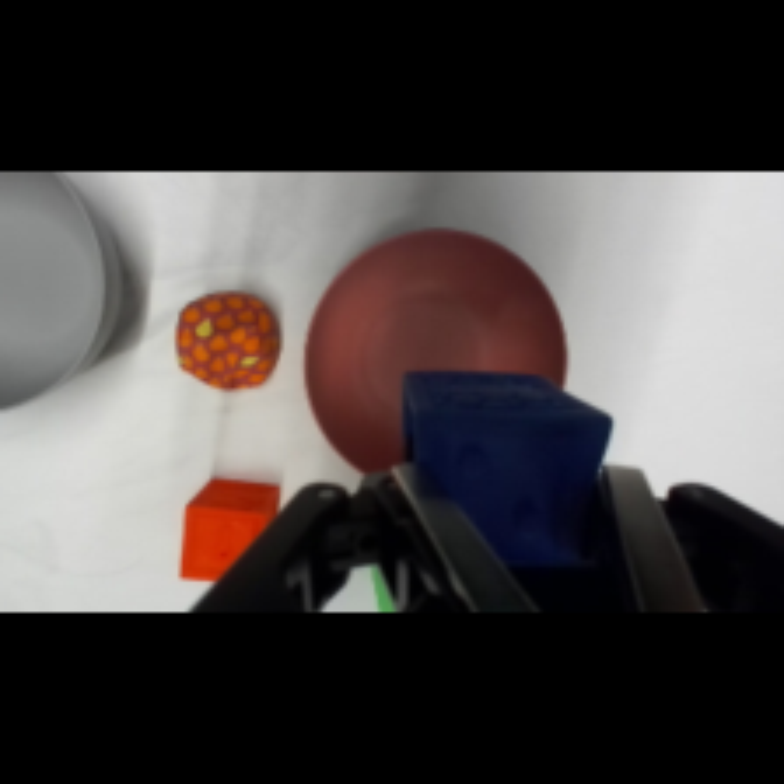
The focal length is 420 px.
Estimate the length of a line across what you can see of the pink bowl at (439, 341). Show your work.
Real size: about 16.8 cm
Edge pixels: (311, 390), (542, 281)
Size in pixels = sqrt((542 - 311)^2 + (390 - 281)^2) = 255 px
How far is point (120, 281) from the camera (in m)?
0.309
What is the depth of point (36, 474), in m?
0.329
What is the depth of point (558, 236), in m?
0.327
